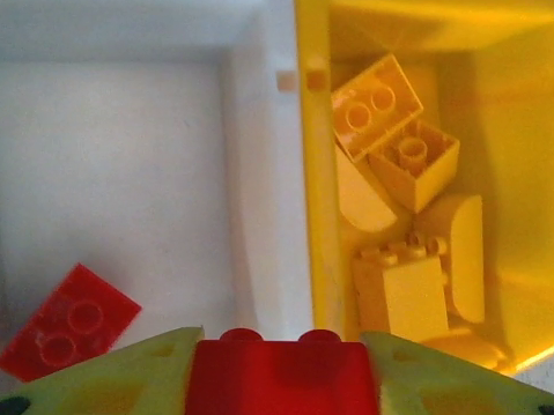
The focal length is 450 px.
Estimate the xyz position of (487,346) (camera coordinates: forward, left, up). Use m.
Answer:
(0.223, -0.103, -0.068)

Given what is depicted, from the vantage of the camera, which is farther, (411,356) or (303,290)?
(303,290)

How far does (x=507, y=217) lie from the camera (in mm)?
210

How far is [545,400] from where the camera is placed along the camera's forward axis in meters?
0.064

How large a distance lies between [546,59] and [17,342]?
0.237 metres

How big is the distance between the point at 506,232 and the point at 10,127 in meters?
0.226

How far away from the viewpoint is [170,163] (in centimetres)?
20.6

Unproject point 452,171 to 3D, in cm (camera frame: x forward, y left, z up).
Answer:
(23.0, -9.0, 1.8)

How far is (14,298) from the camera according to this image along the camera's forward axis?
0.190 meters

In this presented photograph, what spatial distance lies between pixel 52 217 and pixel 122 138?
4.5 cm

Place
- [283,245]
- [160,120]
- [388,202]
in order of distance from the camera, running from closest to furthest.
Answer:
[283,245] < [160,120] < [388,202]

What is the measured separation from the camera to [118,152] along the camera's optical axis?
0.652 feet

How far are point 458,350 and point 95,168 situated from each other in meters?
0.189

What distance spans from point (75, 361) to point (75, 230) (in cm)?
5.4

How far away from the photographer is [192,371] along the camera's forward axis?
0.251 feet

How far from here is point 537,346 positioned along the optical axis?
20.2 cm

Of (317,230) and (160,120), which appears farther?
(160,120)

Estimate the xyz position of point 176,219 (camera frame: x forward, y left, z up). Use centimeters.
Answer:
(20.8, 4.6, -0.5)

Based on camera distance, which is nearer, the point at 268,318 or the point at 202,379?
the point at 202,379

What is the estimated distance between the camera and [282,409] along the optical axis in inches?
2.77

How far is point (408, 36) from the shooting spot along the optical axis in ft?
0.606

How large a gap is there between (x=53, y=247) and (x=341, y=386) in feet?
0.531

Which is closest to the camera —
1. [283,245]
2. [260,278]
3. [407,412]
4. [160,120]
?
[407,412]
